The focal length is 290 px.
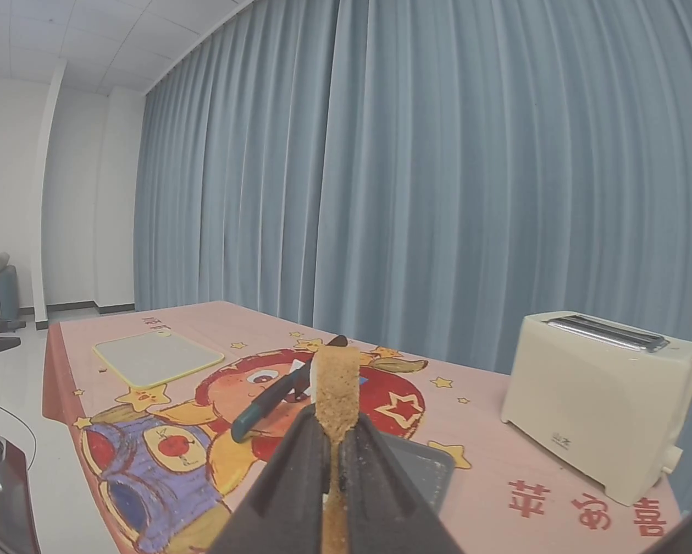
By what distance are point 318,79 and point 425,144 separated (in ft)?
2.303

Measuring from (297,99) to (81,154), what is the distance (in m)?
3.353

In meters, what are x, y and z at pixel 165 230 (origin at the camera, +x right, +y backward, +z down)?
(-1.733, -2.433, -0.437)

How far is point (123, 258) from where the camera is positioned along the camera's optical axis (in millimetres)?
3025

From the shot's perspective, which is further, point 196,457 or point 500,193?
point 500,193

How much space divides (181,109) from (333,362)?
3122 mm

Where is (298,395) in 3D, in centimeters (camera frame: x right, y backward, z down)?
(-7.2, -42.3, 18.4)

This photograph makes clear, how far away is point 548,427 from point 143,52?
384.0 cm

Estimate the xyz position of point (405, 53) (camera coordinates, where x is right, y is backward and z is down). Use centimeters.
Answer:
(26.9, -102.5, -96.8)

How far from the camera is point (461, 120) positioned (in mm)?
936

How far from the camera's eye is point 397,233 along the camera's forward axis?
1.162 m

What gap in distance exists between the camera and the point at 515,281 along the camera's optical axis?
2.969ft

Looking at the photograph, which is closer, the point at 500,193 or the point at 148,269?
the point at 500,193

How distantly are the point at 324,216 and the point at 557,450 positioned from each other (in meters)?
1.193

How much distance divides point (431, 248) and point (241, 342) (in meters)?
0.781

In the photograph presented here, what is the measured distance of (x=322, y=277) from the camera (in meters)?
1.328

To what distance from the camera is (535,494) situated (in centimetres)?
22.4

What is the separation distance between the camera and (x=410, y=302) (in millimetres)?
1131

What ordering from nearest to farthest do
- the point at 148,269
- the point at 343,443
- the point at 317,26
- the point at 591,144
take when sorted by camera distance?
the point at 343,443, the point at 591,144, the point at 317,26, the point at 148,269

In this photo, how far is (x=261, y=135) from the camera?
62.65 inches

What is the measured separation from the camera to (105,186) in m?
2.731

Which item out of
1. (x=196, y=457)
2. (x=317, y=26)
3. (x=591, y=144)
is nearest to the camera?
(x=196, y=457)

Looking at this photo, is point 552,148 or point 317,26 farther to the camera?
point 317,26
